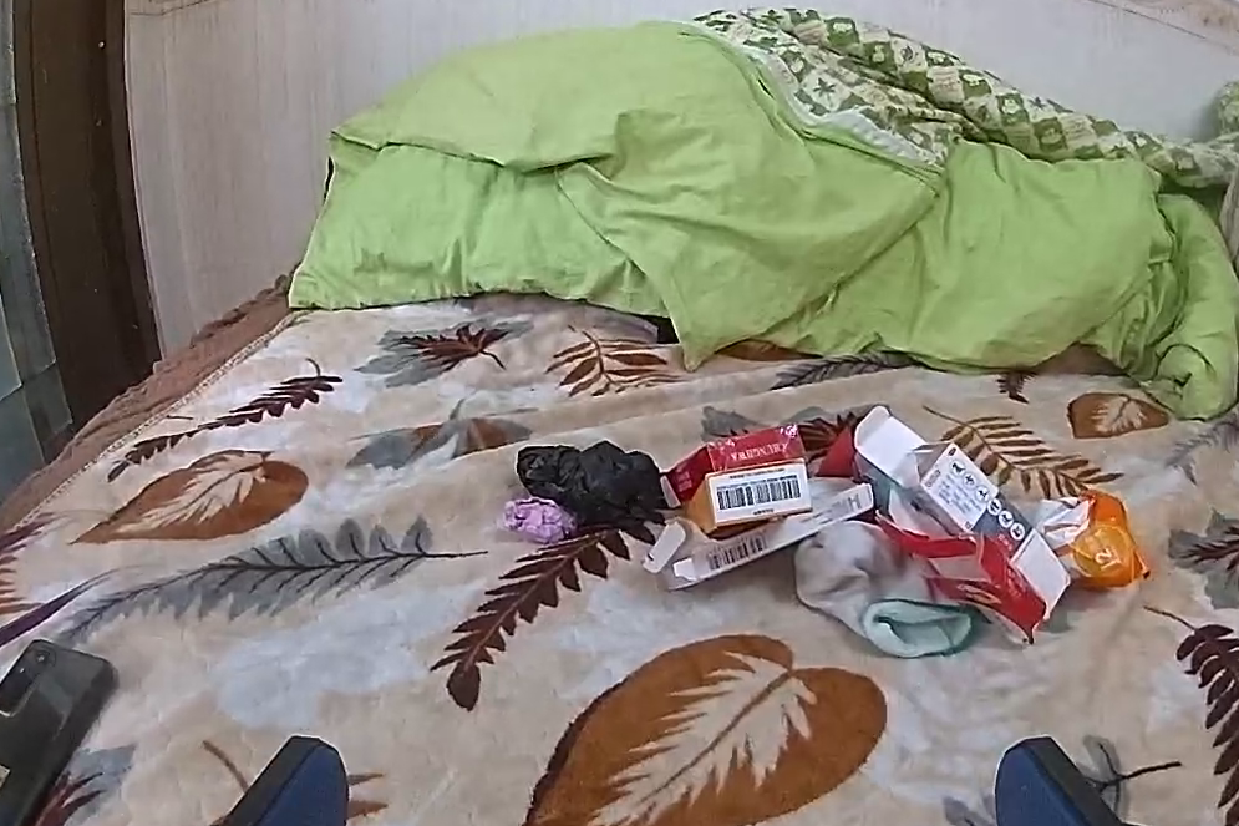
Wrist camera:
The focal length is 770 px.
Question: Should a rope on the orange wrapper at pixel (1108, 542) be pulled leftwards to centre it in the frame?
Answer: yes

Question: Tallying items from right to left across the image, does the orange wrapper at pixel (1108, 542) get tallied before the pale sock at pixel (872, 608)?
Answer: yes

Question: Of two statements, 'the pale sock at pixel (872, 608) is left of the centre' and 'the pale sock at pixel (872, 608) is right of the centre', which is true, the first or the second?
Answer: the second

